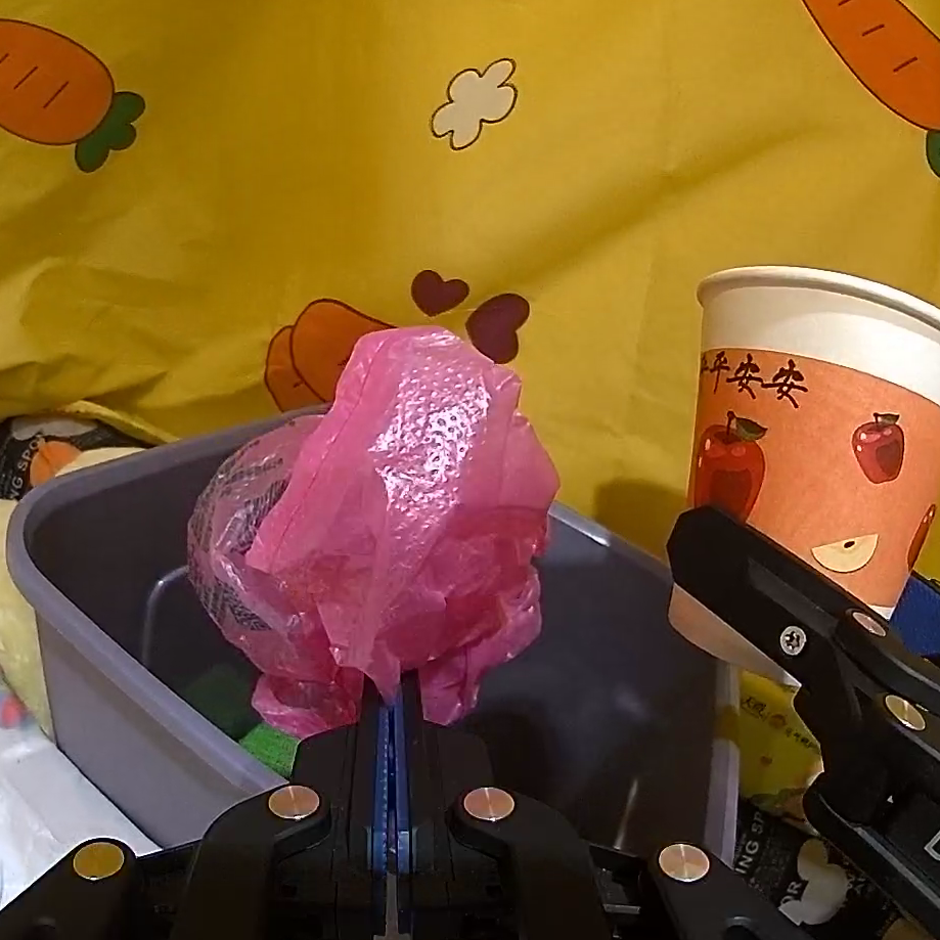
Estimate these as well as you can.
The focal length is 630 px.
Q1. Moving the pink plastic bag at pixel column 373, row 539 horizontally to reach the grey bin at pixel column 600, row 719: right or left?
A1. Right.

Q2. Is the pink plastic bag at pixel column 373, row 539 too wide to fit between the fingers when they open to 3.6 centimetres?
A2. Yep.

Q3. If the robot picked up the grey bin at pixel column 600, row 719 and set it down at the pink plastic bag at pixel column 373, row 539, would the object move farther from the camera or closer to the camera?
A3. Closer.

